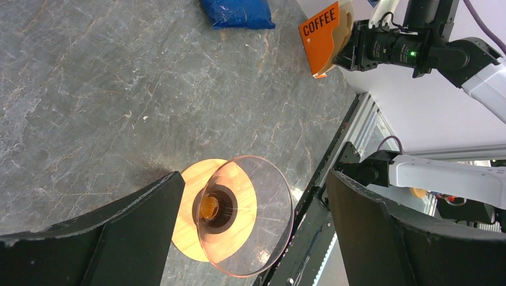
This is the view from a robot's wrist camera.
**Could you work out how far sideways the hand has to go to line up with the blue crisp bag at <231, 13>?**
left: 4.5 centimeters

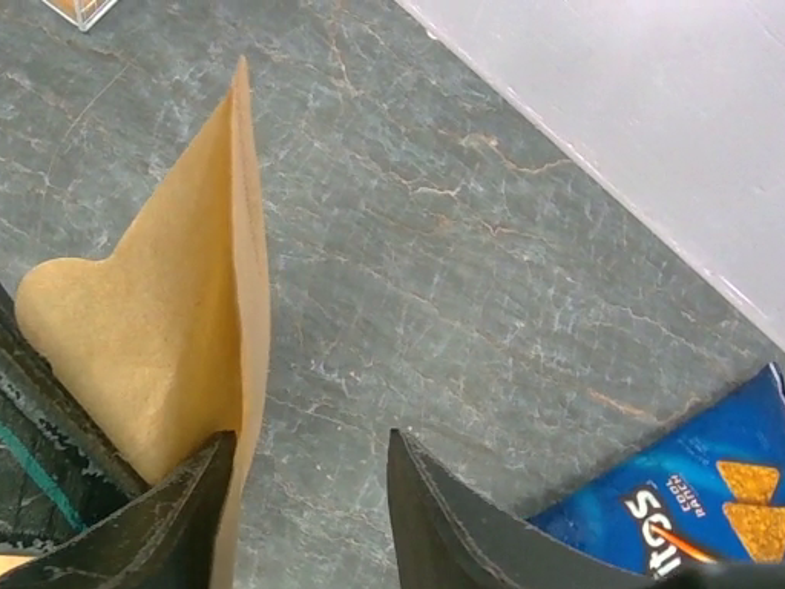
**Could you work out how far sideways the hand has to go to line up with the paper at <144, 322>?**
left: 2.5 centimeters

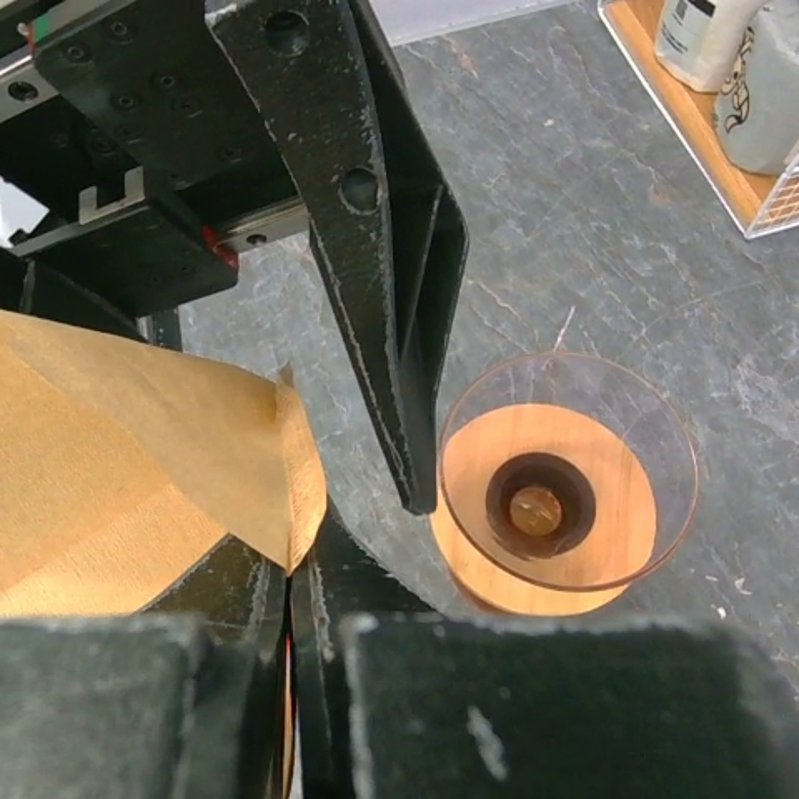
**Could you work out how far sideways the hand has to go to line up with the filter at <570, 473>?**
right: 15.3 centimeters

